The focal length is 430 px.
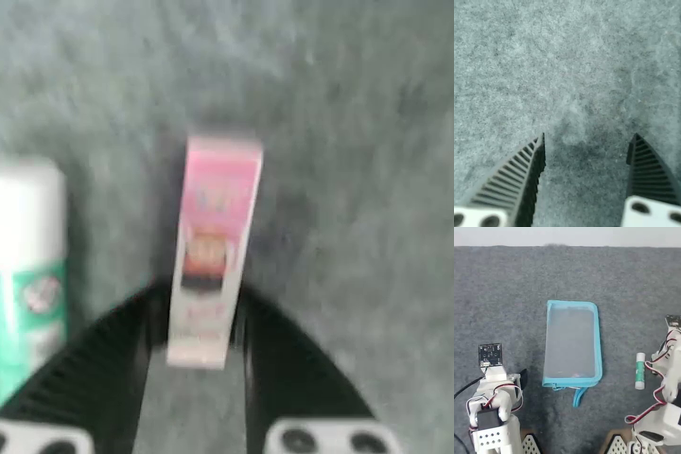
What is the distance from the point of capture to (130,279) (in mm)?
117

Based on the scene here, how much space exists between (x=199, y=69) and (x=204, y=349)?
0.071 meters

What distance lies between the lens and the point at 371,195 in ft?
0.354

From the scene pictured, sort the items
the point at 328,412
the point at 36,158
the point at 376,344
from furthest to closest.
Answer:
the point at 376,344 → the point at 36,158 → the point at 328,412

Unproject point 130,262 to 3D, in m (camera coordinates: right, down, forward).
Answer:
(-0.026, 0.010, 0.115)

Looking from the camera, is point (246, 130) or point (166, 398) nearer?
point (246, 130)

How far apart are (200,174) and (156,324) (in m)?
0.047

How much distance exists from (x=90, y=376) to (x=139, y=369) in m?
0.015

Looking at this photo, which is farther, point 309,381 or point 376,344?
point 376,344

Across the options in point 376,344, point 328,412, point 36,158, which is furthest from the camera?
point 376,344

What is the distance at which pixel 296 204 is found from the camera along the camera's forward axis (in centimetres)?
10.9

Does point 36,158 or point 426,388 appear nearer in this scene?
point 36,158

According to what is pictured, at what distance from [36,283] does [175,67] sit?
6.1cm

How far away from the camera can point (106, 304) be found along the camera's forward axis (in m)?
0.121

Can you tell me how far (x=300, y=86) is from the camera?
9.7 cm

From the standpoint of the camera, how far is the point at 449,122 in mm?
101

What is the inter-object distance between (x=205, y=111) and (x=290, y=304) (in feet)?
0.190

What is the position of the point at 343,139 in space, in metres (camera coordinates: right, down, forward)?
(0.028, -0.021, 0.102)

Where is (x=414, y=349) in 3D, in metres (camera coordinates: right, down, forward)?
(0.055, 0.036, 0.128)

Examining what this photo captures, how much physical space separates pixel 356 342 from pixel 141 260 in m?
0.067

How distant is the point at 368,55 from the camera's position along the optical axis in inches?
3.73

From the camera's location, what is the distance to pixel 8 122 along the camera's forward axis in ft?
0.328

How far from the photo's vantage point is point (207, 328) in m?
0.112
